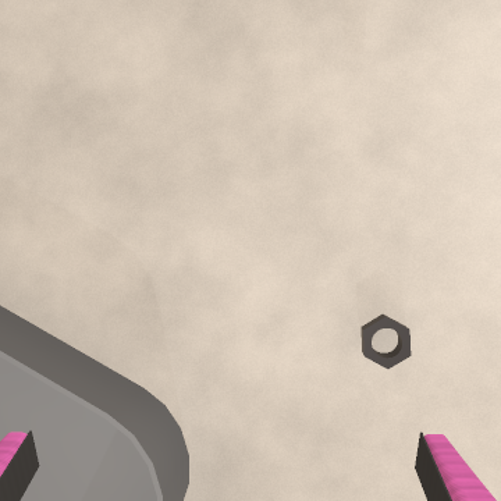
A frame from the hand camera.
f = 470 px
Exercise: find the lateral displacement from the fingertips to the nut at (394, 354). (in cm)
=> right by 6.7 cm
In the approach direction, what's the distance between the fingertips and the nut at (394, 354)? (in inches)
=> ~2.6 in
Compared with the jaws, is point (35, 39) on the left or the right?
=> left
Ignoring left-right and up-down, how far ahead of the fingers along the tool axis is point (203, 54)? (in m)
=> ~0.133 m
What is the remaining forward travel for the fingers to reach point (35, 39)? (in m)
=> ~0.147 m
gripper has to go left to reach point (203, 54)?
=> yep
